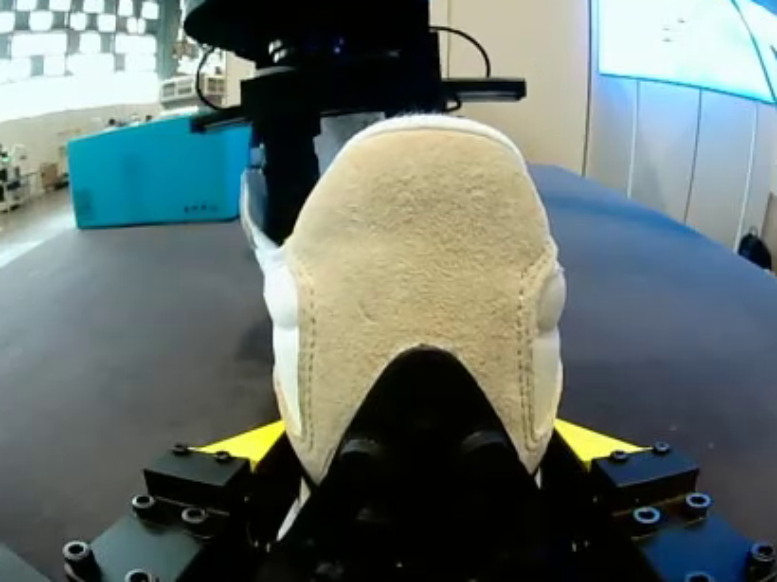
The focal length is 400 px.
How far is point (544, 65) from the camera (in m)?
1.948
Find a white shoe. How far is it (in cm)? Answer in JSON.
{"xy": [419, 245], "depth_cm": 8.3}
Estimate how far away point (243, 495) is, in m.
0.067
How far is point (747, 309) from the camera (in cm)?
25.6
